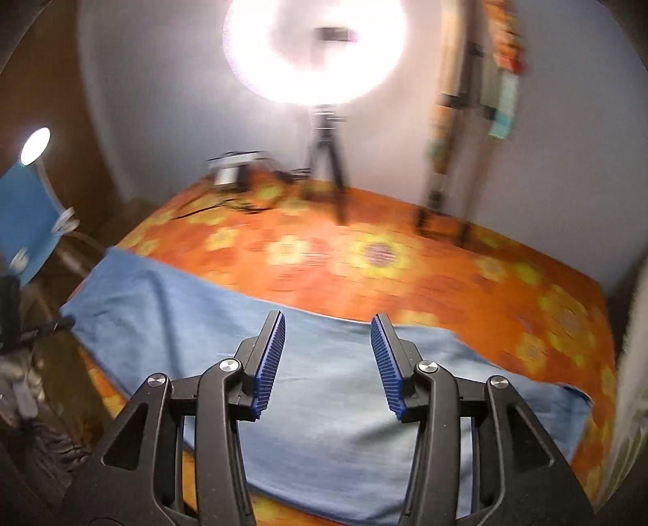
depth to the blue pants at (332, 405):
25.3 cm
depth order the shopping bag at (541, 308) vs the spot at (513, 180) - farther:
not in the image
